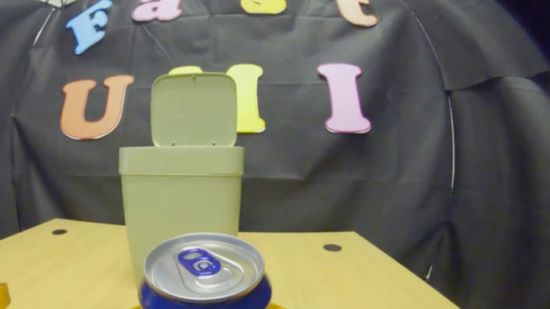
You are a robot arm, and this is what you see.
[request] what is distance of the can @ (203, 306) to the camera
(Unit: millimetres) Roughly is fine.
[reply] 78
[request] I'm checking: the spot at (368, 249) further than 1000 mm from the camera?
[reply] Nope
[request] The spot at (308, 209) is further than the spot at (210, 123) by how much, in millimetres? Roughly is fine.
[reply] 303
